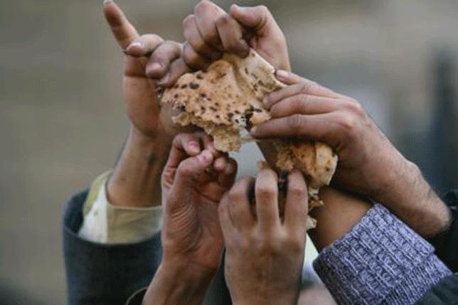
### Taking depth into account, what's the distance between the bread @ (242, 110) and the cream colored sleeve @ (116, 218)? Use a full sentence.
A string stretched from the bread @ (242, 110) to the cream colored sleeve @ (116, 218) would measure 0.34 m.

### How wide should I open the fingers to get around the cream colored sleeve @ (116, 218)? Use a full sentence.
The estimated width of the cream colored sleeve @ (116, 218) is 0.09 m.

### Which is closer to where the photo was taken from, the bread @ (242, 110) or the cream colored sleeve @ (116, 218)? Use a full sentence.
Comparing the bread @ (242, 110) with the cream colored sleeve @ (116, 218), the nearer to the camera is the bread.

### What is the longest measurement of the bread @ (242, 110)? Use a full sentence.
In the real world, the longest dimension of the bread @ (242, 110) is about 0.16 m.

